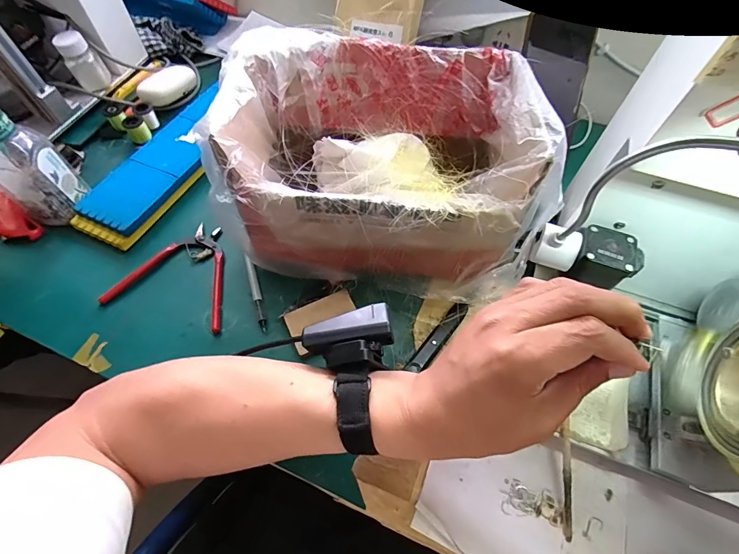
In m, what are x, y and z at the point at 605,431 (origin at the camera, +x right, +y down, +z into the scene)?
(0.204, 0.133, 0.324)

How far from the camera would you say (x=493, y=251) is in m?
0.348

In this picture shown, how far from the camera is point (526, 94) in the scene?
0.330 m

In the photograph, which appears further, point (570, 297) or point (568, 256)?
point (568, 256)

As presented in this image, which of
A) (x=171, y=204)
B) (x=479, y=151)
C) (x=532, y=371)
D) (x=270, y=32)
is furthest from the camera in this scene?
(x=171, y=204)

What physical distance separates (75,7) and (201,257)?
38.7cm

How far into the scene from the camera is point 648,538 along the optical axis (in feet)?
0.991

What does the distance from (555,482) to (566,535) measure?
0.123 feet

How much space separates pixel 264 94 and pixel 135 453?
1.066 feet

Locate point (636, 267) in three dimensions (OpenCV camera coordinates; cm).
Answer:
(22.3, -0.8, 31.3)

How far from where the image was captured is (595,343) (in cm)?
20.5

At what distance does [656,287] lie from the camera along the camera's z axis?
38.3cm

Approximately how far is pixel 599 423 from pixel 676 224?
19.4 centimetres

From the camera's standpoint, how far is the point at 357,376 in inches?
10.59

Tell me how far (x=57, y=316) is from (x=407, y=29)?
0.532 meters

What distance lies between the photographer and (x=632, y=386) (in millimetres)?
353

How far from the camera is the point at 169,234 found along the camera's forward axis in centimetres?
45.6

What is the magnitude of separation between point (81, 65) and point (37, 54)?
0.242 ft

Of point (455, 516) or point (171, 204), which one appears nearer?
point (455, 516)

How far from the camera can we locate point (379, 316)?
28.9cm

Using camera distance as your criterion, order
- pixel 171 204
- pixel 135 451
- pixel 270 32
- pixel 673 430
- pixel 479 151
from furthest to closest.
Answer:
pixel 171 204 > pixel 479 151 > pixel 270 32 > pixel 673 430 > pixel 135 451

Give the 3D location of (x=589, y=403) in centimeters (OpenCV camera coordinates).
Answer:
(20.0, 11.4, 34.0)
